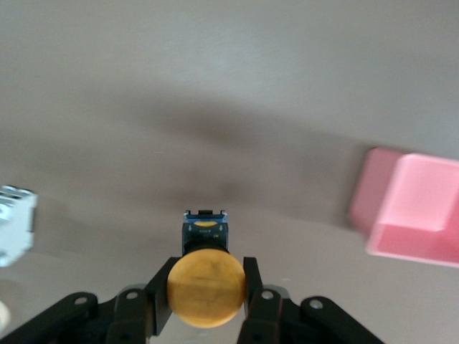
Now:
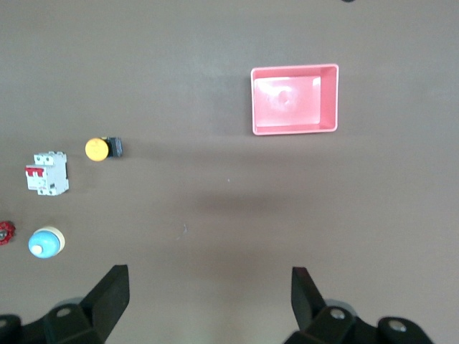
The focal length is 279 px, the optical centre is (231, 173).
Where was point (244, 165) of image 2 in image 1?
[315, 265]
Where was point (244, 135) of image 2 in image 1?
[329, 226]
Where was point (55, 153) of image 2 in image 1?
[17, 189]
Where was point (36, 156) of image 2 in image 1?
out of view
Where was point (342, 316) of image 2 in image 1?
on the gripper
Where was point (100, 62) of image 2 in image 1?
[129, 60]
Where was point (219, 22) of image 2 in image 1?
[350, 48]
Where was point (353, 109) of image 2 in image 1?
out of view
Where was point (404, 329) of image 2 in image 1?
on the gripper
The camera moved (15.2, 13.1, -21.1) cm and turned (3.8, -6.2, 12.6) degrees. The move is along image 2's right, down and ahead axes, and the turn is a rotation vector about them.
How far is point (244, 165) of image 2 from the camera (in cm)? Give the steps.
Match in image 1: (315, 265)
Lens distortion: small
With the camera's turn undone = (315, 265) rotated by (-3.8, 6.2, -12.6) degrees = (373, 265)
Disparity in x = 373 - 244 = 129 px
Pixels from centre = 373 - 231 = 142 px
Depth = (focal length × move right - pixels from centre × move ahead) / disparity = (279 × 15.2 - 142 × (-21.1)) / 129 = (4240.8 - (-2996.2)) / 129 = 7237 / 129 = 56.1 cm
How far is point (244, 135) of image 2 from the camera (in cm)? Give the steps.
Match in image 1: (329, 226)
Lens distortion: small
With the camera's turn undone = (329, 226) rotated by (-3.8, 6.2, -12.6) degrees = (378, 221)
Disparity in x = 378 - 244 = 134 px
Pixels from centre = 378 - 231 = 147 px
Depth = (focal length × move right - pixels from centre × move ahead) / disparity = (279 × 15.2 - 147 × (-21.1)) / 134 = (4240.8 - (-3101.7)) / 134 = 7342.5 / 134 = 54.8 cm
